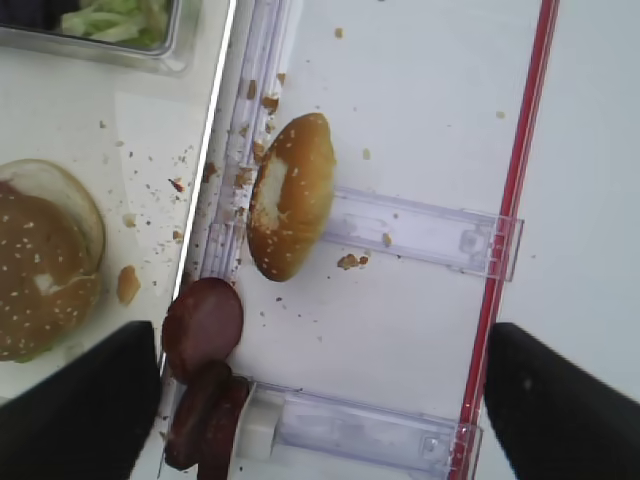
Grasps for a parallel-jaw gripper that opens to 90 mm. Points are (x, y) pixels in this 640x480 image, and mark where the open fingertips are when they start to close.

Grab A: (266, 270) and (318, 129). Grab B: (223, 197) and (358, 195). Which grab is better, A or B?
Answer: B

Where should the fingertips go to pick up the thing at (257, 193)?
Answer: [[227, 195], [353, 203]]

